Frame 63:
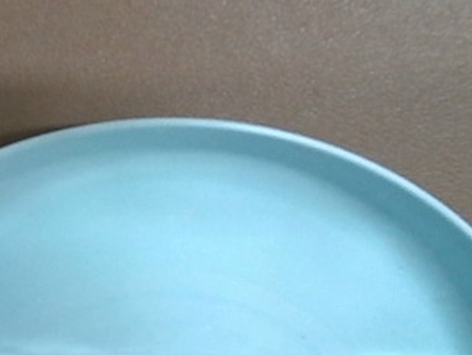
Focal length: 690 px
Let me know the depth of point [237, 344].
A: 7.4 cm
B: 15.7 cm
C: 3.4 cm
B: 15.7 cm

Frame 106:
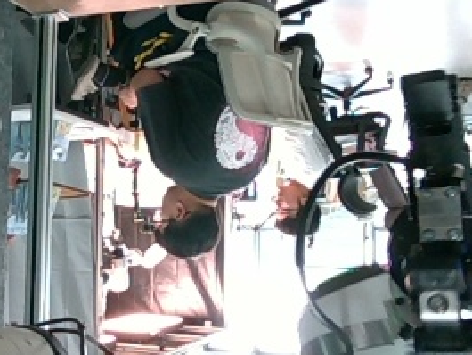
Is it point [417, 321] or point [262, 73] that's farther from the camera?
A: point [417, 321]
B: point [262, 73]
B: point [262, 73]

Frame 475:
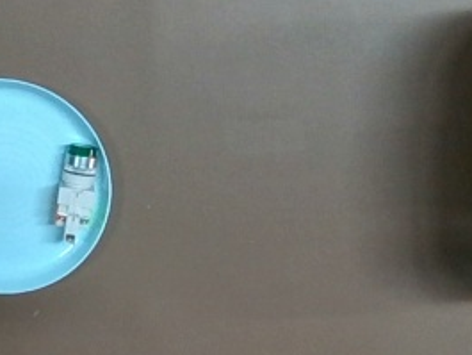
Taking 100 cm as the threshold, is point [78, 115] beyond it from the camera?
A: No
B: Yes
A: No

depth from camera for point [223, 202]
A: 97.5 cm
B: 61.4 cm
B: 61.4 cm

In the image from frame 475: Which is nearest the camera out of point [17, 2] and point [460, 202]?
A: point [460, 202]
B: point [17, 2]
B: point [17, 2]

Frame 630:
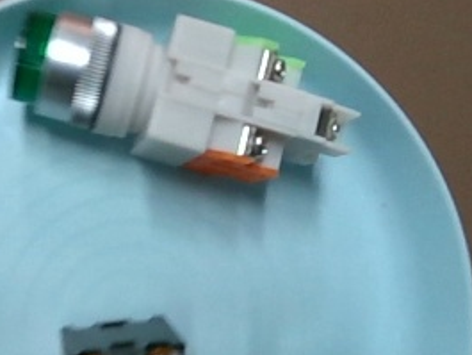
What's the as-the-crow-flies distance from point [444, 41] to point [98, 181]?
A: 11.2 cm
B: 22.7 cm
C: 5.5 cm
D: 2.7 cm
A: 11.2 cm

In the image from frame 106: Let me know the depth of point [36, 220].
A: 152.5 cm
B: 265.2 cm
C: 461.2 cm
A: 152.5 cm

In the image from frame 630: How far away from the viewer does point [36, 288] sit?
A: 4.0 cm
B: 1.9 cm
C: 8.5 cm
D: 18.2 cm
D: 18.2 cm

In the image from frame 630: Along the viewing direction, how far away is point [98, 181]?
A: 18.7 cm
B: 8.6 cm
A: 18.7 cm

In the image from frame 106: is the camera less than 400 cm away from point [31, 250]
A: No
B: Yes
B: Yes

